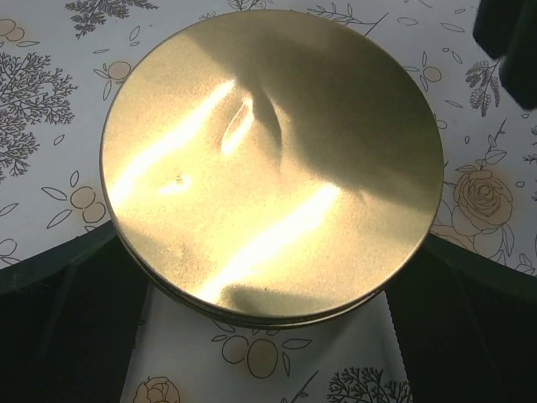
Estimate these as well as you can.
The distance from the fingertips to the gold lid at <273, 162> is 6.2 cm.
